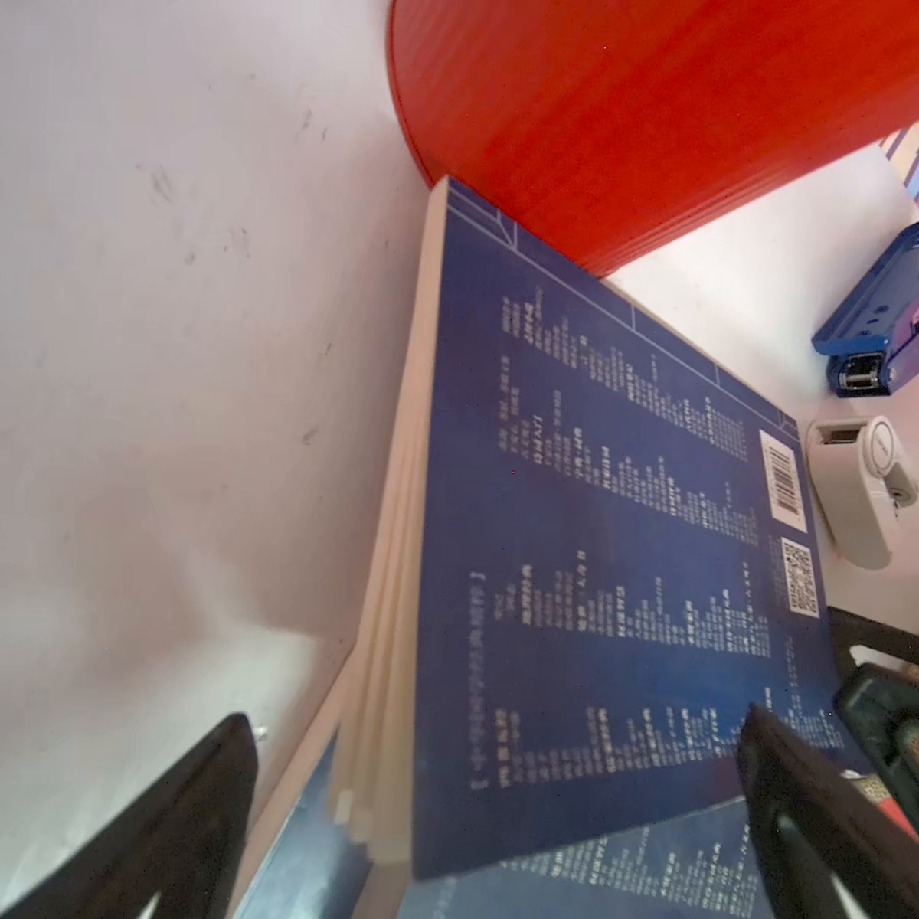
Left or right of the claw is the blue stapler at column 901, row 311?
right
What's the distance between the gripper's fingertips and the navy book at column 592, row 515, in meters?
0.053 m
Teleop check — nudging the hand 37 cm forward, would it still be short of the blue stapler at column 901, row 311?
no
